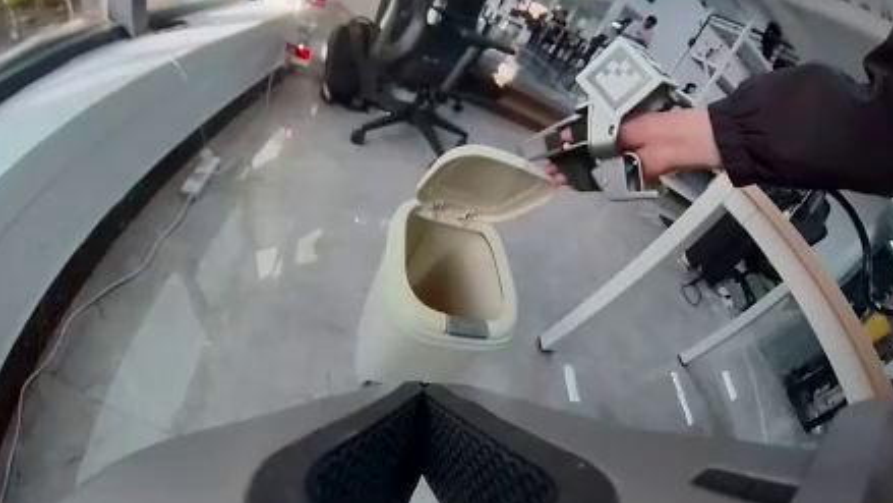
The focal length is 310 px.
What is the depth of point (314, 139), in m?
1.256
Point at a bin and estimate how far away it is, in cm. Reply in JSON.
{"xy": [448, 320], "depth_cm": 41.7}
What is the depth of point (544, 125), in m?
2.409
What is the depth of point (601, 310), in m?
0.763
